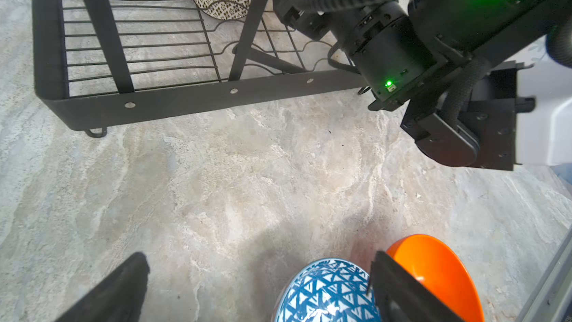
the blue bowl at (325, 301) horizontal offset from tool tip = 2.3 inches right
fingertip plane to the blue bowl at (325, 301) = 2.1 inches
fingertips → the orange bowl at (423, 255) = 9.9 inches
Image vertical correction to aim the jaws at the blue bowl at (325, 301) = down
